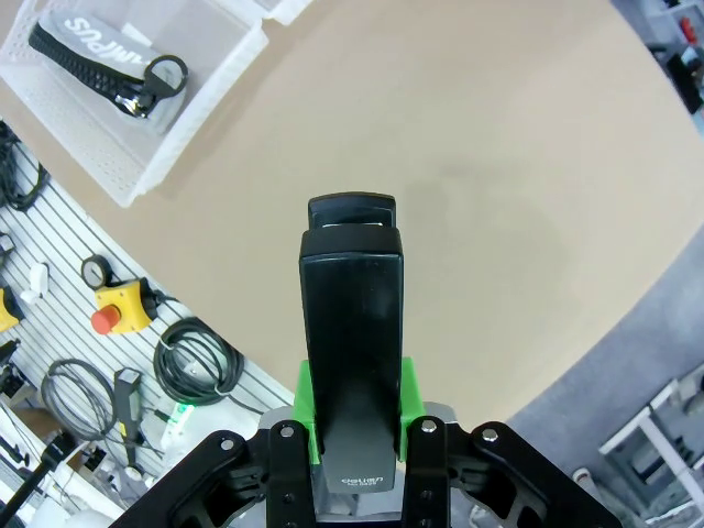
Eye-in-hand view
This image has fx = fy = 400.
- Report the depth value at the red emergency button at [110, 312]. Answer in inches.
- about 20.6 inches
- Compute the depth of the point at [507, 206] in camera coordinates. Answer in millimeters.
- about 389 millimeters
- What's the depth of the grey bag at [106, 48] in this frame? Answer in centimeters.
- about 31.9 centimeters
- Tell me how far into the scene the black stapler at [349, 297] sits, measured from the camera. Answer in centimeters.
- about 10.0 centimeters
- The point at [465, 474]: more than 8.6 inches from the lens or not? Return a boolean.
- false
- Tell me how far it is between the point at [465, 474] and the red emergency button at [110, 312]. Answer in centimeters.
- about 58.0 centimeters
